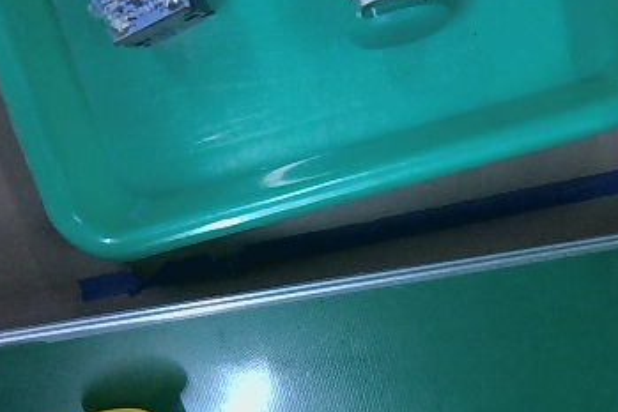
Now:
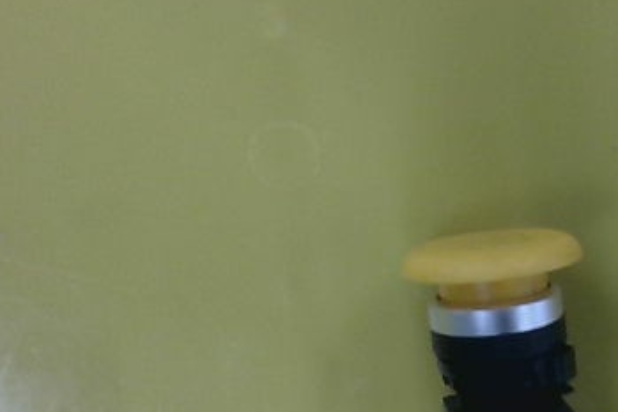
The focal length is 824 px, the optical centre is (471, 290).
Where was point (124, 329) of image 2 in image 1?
out of view
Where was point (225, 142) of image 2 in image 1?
out of view
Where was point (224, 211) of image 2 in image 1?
out of view
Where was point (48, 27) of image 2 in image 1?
out of view
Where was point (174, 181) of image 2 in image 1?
out of view
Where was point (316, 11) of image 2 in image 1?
out of view
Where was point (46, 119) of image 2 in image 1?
out of view
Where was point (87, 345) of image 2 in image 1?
out of view
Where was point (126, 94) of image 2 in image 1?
out of view
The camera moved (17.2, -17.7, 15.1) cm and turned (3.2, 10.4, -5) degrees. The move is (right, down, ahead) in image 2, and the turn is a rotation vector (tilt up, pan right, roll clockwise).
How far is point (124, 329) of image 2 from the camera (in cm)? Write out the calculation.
Match in image 1: out of view, so can't triangulate
Estimated depth ≈ 18.6 cm
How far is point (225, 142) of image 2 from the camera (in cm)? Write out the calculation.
Match in image 1: out of view, so can't triangulate
Estimated depth ≈ 18.2 cm
